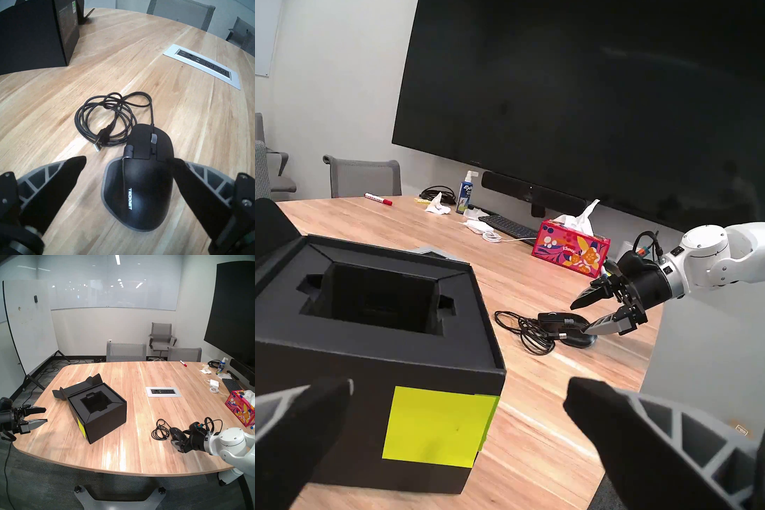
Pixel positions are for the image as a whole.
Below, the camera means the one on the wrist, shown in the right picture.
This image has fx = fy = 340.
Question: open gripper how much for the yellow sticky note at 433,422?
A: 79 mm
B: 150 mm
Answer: A: 79 mm

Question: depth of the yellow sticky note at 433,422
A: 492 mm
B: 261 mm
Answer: B: 261 mm

